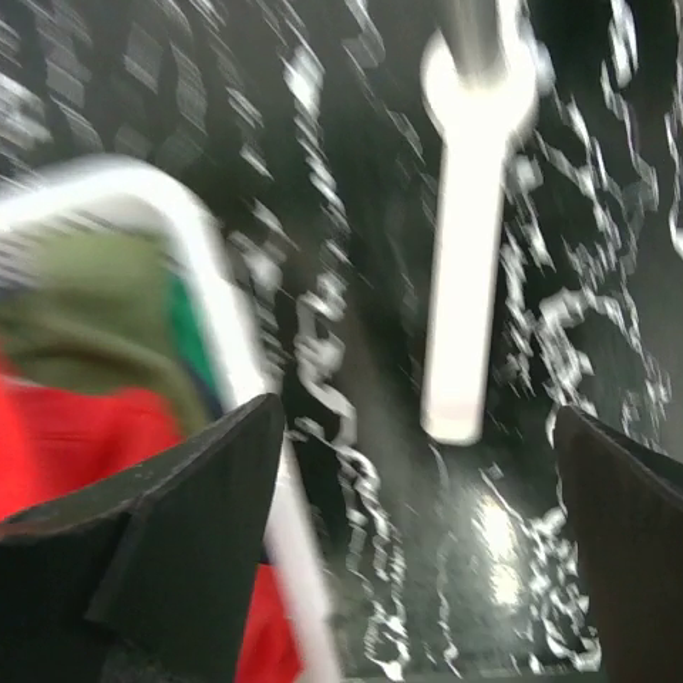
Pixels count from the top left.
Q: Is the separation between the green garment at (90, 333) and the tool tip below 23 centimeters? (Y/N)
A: Y
